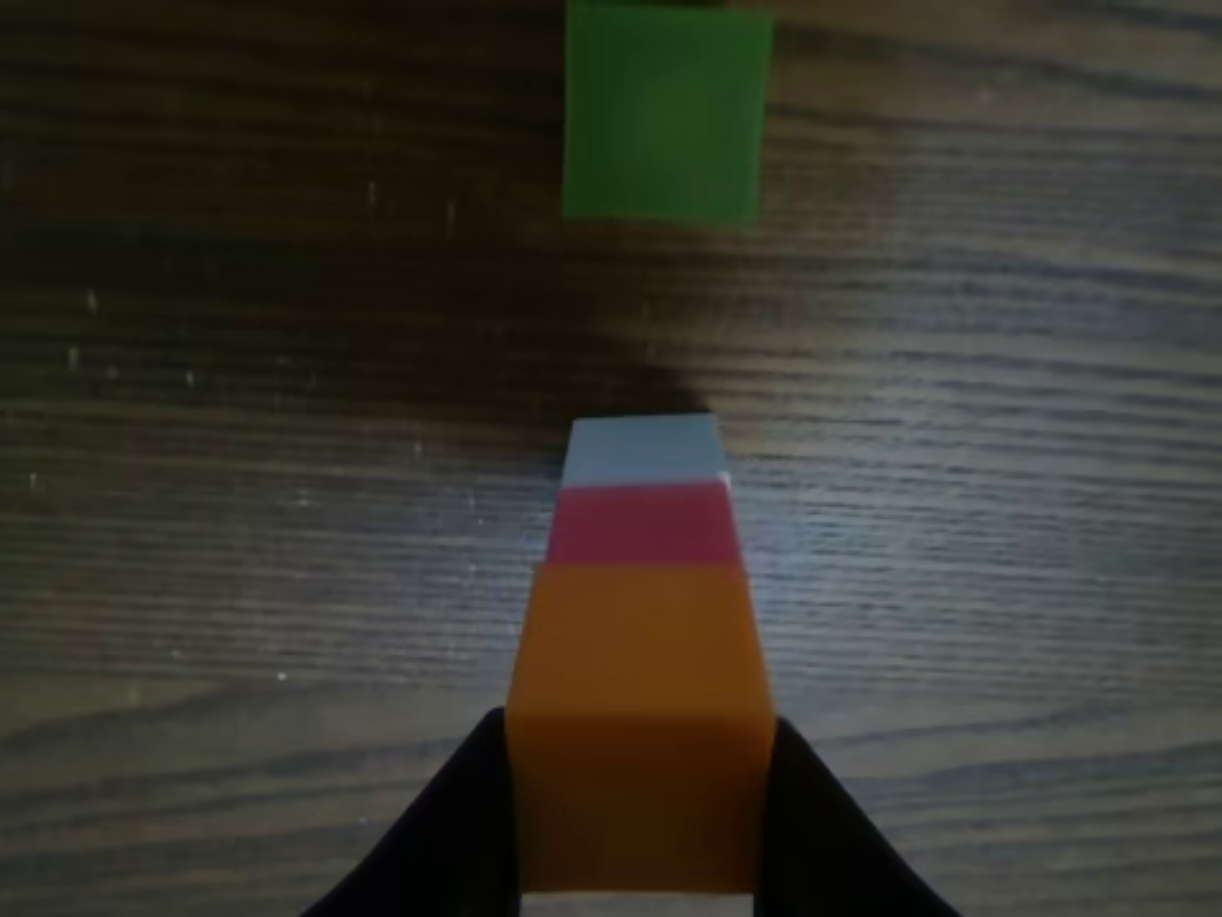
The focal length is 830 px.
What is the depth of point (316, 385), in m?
0.146
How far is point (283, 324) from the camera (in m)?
0.142
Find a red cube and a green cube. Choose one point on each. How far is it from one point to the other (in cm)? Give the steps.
Red cube: pixel (645, 520), depth ≈ 11.1 cm
Green cube: pixel (668, 115), depth ≈ 10.5 cm
Difference across the image ≈ 5.2 cm
Depth difference = 11.1 − 10.5 = 0.6 cm
Distance = √(difference across the image² + depth difference²) = √(5.2² + 0.6²) = 5.2 cm
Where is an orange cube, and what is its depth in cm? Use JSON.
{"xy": [640, 640], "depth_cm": 8.7}
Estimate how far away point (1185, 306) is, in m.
0.141
